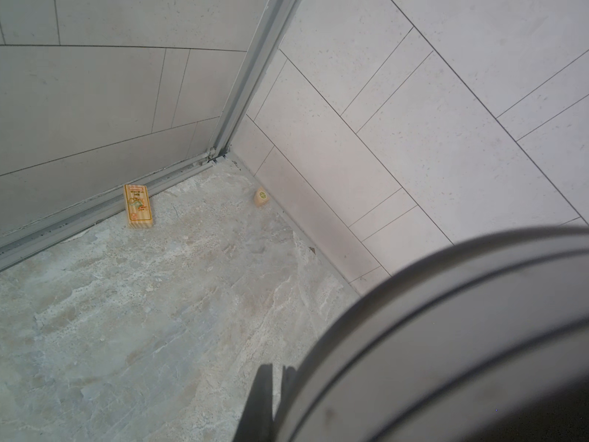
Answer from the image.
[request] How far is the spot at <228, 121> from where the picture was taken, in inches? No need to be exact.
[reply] 19 inches.
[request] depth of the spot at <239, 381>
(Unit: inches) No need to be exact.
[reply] 12 inches.
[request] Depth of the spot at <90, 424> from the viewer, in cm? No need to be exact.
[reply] 21 centimeters.
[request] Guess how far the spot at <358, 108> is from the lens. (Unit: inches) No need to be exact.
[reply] 16 inches.
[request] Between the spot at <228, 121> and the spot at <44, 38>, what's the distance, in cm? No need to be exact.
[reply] 31 centimeters.
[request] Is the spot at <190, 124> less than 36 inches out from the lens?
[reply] Yes.
